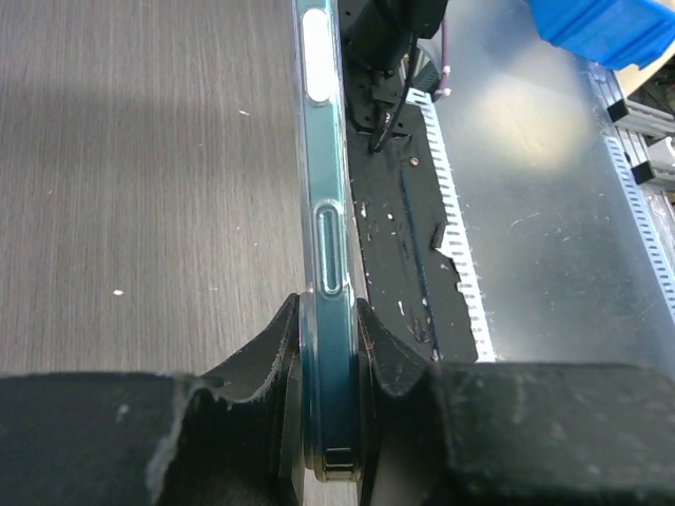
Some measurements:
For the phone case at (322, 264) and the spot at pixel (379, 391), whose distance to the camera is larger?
It would be the phone case at (322, 264).
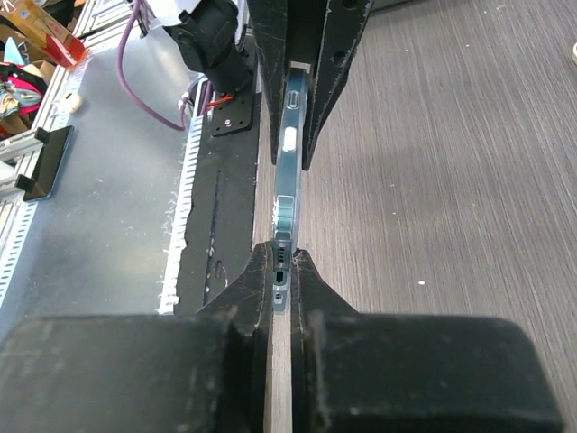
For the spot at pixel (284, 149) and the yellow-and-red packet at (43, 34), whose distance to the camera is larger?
It would be the yellow-and-red packet at (43, 34).
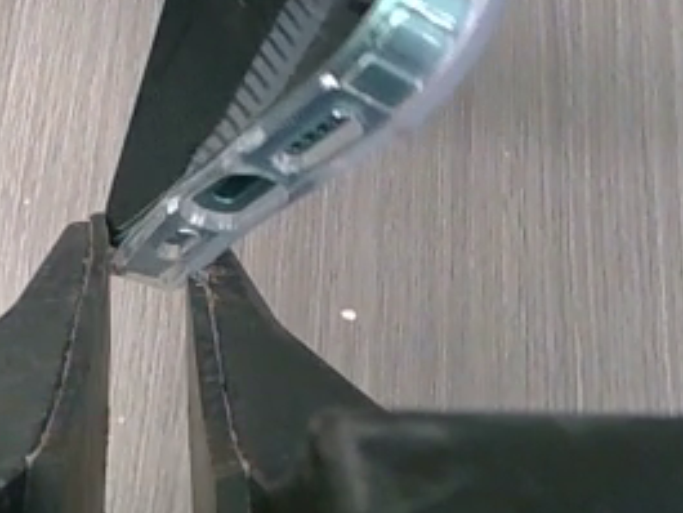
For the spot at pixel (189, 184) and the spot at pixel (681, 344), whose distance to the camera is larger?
It would be the spot at pixel (681, 344).
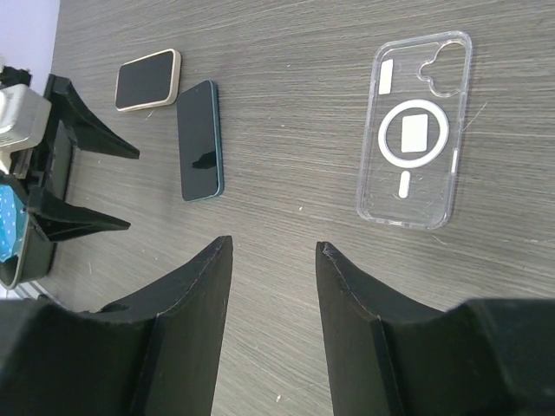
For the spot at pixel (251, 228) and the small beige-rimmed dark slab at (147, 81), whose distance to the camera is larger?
It would be the small beige-rimmed dark slab at (147, 81).
